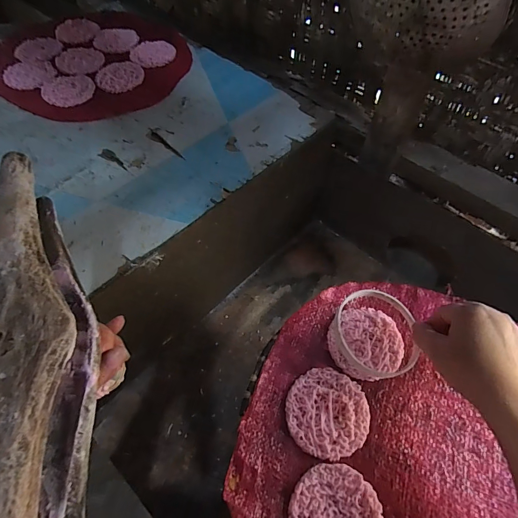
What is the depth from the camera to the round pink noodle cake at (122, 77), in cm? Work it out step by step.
Edge pixels: (94, 81), (144, 73)
Real size across the view ≈ 8.4 cm
Apparent size = √((144 - 94)² + (81 - 73)²) = 51 px
Focal length ≈ 360 px
Distance from the camera = focal length × real size / apparent size = 360 × 8.4 / 51 = 59.3 cm
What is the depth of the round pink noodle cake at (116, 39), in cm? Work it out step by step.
Edge pixels: (93, 41), (139, 41)
Real size across the view ≈ 8.5 cm
Apparent size = 139 - 93 = 46 px
Distance from the camera = focal length × real size / apparent size = 360 × 8.5 / 46 = 66.5 cm
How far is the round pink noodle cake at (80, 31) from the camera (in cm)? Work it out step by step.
Edge pixels: (55, 33), (100, 29)
Real size across the view ≈ 8.7 cm
Apparent size = √((100 - 55)² + (33 - 29)²) = 45 px
Distance from the camera = focal length × real size / apparent size = 360 × 8.7 / 45 = 69.6 cm
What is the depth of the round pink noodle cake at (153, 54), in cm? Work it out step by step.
Edge pixels: (129, 55), (176, 53)
Real size across the view ≈ 8.4 cm
Apparent size = √((176 - 129)² + (55 - 53)²) = 47 px
Distance from the camera = focal length × real size / apparent size = 360 × 8.4 / 47 = 64.3 cm
